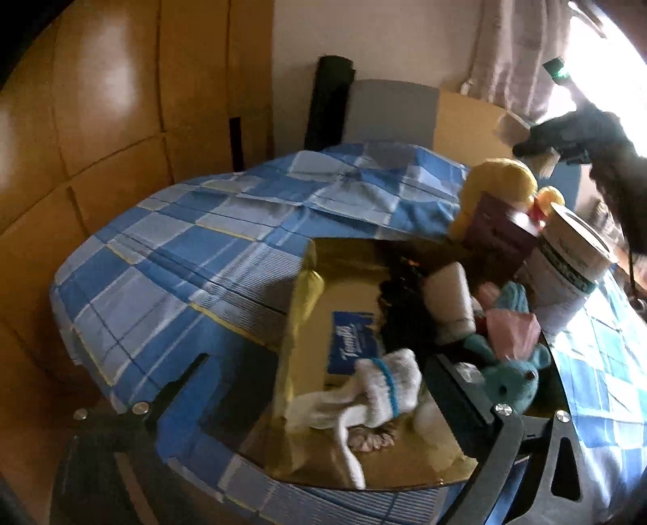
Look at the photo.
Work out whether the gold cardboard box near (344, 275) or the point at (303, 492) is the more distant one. gold cardboard box near (344, 275)
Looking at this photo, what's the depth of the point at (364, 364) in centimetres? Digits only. 17.7
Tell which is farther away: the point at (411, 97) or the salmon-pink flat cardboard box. No salmon-pink flat cardboard box visible.
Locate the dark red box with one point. (497, 230)
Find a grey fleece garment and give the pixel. Not found.
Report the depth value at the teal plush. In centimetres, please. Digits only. 14.8
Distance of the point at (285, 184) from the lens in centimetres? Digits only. 58.9
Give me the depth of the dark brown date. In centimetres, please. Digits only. Dark brown date not found.
